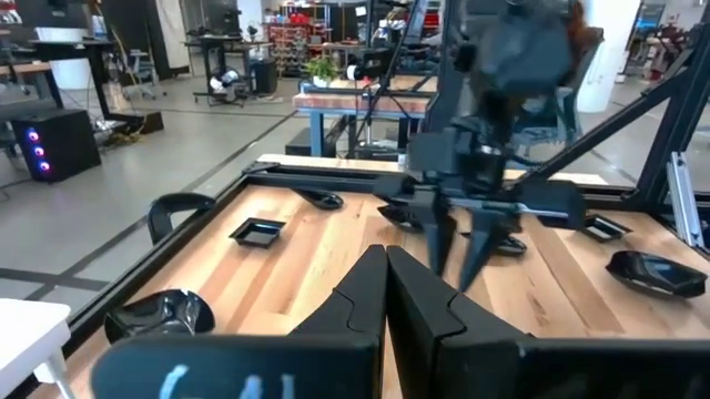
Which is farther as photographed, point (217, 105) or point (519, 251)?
point (217, 105)

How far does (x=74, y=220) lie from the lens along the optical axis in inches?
99.36

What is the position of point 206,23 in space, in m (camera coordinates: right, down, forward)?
(-2.217, -2.641, 5.253)

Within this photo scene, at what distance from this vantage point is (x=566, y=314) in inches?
15.74

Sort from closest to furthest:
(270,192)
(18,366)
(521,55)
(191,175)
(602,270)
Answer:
(18,366) < (521,55) < (602,270) < (270,192) < (191,175)

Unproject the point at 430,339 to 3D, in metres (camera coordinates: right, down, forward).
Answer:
(0.013, 0.024, 0.064)

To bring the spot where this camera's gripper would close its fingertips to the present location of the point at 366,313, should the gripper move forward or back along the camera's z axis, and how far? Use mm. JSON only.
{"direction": "back", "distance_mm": 45}

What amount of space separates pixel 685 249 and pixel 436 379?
66.3cm

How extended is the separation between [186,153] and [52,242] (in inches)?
71.59

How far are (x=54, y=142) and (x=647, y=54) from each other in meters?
6.74

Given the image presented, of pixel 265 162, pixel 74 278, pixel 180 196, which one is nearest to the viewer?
pixel 180 196

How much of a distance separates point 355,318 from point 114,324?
376mm

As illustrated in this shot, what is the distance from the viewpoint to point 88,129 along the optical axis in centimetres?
340.3

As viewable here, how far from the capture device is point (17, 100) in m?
3.53

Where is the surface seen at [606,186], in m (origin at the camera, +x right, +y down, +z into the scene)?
(0.476, -0.031, 0.681)

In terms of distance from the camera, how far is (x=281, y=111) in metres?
5.60

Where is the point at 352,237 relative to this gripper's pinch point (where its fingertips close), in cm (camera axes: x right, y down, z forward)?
(-1.8, 3.4, 44.0)

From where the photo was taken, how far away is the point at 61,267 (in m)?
2.02

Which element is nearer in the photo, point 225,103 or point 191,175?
point 191,175

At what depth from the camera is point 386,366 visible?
0.33m

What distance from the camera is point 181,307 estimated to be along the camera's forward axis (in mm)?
369

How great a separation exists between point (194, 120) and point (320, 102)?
412.7cm

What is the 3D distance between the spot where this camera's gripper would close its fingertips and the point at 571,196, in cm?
21.8

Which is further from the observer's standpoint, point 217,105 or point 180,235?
point 217,105

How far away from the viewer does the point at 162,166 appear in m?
3.53

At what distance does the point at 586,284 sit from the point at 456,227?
0.23 m

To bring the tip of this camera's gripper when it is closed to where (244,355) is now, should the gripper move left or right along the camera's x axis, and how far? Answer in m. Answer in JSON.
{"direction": "left", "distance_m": 0.021}
